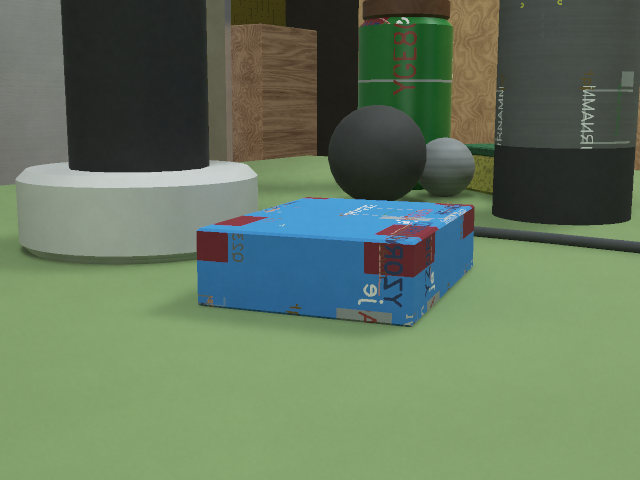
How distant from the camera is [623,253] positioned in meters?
0.352

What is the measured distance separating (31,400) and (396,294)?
0.341 feet

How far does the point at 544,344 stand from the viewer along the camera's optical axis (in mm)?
221

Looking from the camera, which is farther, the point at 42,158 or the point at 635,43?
the point at 42,158

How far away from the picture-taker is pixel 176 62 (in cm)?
34.0

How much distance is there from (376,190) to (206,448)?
35.2cm

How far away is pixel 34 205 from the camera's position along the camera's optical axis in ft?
1.090

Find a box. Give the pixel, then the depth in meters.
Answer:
[337,259], 0.241 meters

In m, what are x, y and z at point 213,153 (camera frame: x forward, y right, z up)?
(3.010, -0.390, 0.317)

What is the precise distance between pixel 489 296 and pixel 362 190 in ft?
0.755

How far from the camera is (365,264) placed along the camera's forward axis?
238mm

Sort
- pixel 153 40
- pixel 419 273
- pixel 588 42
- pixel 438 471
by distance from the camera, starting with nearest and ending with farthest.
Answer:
pixel 438 471 < pixel 419 273 < pixel 153 40 < pixel 588 42

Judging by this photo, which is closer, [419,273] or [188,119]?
[419,273]

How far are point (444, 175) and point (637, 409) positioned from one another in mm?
370

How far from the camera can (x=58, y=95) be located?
34.22 inches

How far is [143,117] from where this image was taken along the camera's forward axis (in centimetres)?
33.6

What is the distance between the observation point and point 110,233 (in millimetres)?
321

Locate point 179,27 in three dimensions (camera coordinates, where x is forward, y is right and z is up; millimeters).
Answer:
(339, -58, 88)
